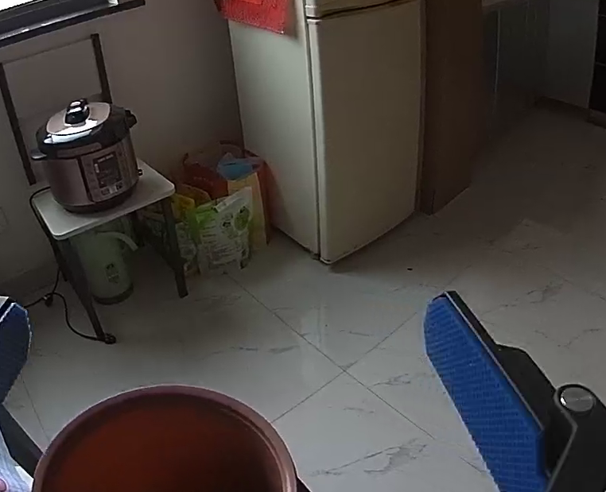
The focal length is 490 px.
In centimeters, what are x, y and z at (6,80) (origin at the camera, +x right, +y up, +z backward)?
(-90.9, 48.8, -124.4)

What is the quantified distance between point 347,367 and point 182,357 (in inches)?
19.24

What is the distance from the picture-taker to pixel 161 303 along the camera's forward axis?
161.6 centimetres

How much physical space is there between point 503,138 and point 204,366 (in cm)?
192.8

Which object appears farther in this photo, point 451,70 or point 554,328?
point 451,70

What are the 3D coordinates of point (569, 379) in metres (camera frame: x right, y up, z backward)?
(0.789, -0.420, -1.257)

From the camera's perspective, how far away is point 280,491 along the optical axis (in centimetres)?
46.6

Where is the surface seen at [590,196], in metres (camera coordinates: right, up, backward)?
(1.324, 0.160, -1.957)

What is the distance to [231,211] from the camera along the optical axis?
163.1 cm

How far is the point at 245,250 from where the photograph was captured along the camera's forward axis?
1747mm

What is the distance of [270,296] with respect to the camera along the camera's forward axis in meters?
1.630

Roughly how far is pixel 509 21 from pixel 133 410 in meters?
2.376

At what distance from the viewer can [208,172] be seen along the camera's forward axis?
172.4cm

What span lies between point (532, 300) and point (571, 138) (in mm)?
1354

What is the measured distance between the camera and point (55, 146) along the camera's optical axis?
44.64 inches

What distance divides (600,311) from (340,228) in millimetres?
967

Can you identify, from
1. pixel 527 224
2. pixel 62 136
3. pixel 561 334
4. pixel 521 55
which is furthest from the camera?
pixel 521 55

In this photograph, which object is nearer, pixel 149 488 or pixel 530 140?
pixel 149 488

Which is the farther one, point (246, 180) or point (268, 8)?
point (246, 180)

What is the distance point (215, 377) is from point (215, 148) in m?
0.912

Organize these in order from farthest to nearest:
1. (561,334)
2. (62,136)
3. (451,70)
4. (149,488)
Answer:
(451,70), (561,334), (62,136), (149,488)

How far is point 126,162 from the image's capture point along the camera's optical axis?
1.271 meters

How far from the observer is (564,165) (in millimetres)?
2181
